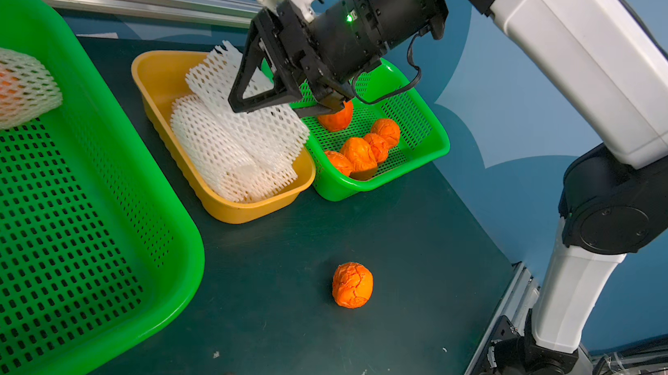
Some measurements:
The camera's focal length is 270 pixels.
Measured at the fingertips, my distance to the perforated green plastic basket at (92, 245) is 34.0 centimeters.
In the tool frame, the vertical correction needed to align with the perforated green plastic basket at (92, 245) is 6.6 centimeters down.
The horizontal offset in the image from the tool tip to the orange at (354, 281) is 2.2 centimeters left.
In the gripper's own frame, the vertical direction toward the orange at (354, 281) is down.
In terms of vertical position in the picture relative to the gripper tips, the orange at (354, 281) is further up.
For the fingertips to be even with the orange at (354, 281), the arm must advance 23.6 centimeters.
